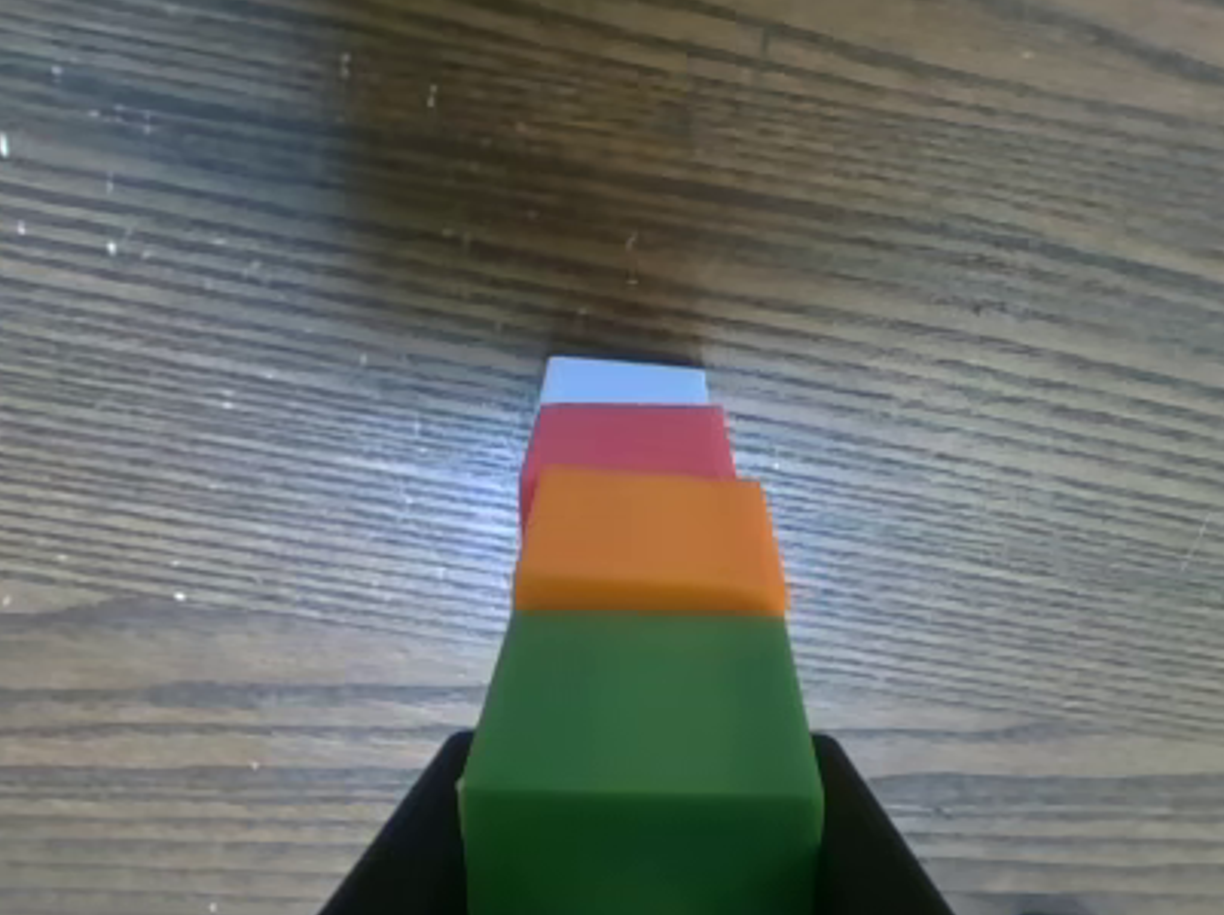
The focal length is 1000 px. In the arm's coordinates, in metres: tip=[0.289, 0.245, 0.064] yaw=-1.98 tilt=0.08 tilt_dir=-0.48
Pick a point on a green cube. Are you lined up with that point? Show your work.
Green cube: pixel (639, 745)
Spot straight below the gripper: (636, 792)
Gap right in the picture ≈ -0.001 m
Gap up in the picture ≈ 0.014 m
Picture right, in the arm's axes = (cos(yaw), sin(yaw)) = (cos(-1.98), sin(-1.98)) = (-0.398, -0.917)
Picture up, in the arm's axes = (-sin(yaw), cos(yaw)) = (0.917, -0.398)
Move = gap right × picture right + gap up × picture up = -0.001 × (-0.398, -0.917) + 0.014 × (0.917, -0.398) = (0.013, -0.005) m
Target = tip + move = (0.289, 0.245) + (0.013, -0.005) = (0.302, 0.240) m
Distance to move = √(0.013² + (-0.005)²) = 0.014 m
Lined up (within 0.02 m)? 0.014 < 0.02, so yes
